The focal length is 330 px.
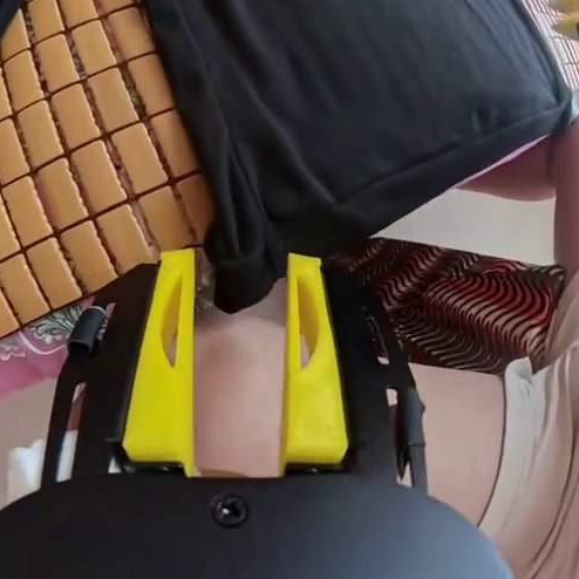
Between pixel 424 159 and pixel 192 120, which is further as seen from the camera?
pixel 424 159

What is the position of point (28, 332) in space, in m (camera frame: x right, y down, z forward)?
(-0.158, 0.031, 0.161)

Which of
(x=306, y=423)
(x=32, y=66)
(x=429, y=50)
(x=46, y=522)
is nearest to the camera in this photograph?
(x=46, y=522)

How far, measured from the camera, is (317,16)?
178 mm

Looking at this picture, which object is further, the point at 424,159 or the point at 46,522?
the point at 424,159

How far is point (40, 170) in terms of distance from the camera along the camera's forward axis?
0.143 metres

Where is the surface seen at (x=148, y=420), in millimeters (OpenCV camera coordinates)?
(-30, 29, 65)

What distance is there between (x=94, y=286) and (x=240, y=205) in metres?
0.096

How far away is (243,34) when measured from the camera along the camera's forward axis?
163 millimetres

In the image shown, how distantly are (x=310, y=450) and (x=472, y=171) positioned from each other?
11.05 inches

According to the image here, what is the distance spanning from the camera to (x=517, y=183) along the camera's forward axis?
53.2 centimetres

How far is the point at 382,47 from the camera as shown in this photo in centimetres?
19.7

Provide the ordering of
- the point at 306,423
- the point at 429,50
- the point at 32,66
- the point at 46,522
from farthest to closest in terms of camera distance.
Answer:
the point at 429,50 → the point at 32,66 → the point at 306,423 → the point at 46,522

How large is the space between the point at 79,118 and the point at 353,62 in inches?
7.15

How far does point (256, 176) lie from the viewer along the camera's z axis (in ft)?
0.571

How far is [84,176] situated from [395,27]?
0.249 metres

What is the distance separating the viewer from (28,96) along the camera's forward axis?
0.430 ft

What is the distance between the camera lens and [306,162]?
187 millimetres

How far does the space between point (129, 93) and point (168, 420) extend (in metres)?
0.175

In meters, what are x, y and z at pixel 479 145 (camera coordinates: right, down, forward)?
(0.168, -0.117, 0.243)

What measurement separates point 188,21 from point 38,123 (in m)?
0.110

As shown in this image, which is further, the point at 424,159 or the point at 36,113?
the point at 424,159

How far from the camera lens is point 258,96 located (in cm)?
17.1
